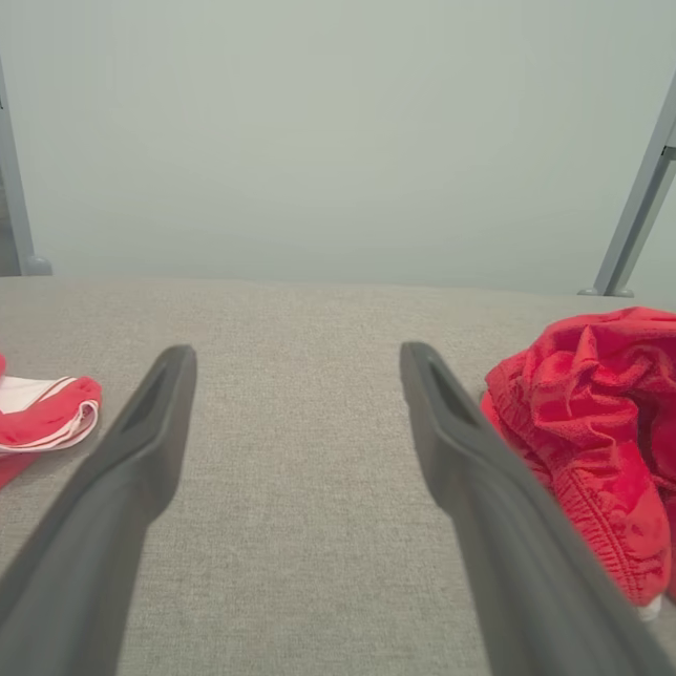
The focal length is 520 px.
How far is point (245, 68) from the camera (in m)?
0.716
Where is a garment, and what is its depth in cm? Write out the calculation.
Position in the image: (613, 406)
Edges: (583, 316), (674, 600)
Span in pixels = sqrt((674 - 583)**2 + (600 - 316)**2) = 298 px
Actual span ~ 15.4 cm
Depth = focal length * actual span / span in pixels = 520 * 15.4 / 298 = 26.9 cm
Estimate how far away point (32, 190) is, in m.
0.793
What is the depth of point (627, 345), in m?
0.282
